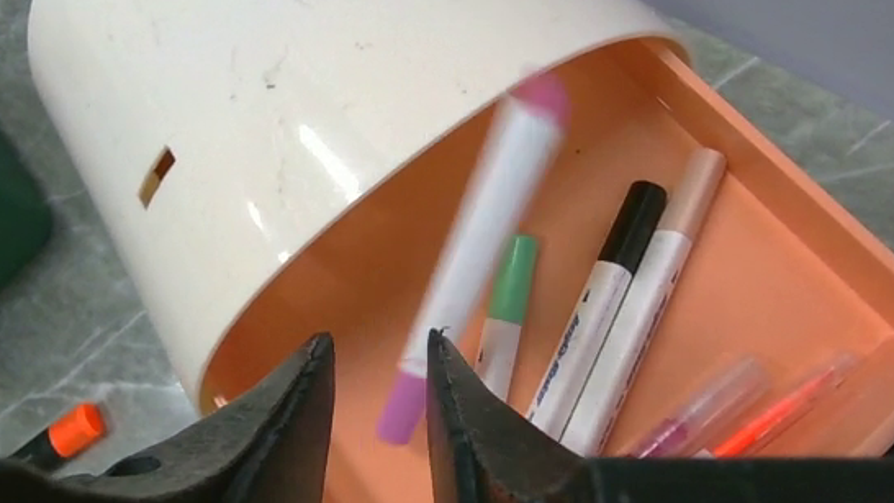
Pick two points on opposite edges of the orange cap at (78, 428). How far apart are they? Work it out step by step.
Actual size ~ 4.0 cm
Endpoints: (52, 446), (102, 413)
Size in the image = sqrt((102 - 52)**2 + (446 - 413)**2) = 60 px
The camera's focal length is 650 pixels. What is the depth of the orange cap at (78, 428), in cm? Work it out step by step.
Depth = focal length * actual size / size in the image = 650 * 4.0 / 60 = 43.3 cm
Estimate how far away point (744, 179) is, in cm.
20.9
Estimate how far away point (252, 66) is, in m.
0.187
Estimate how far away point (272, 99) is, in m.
0.182
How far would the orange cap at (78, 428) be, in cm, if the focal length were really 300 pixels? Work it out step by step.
Depth = focal length * actual size / size in the image = 300 * 4.0 / 60 = 20.0 cm
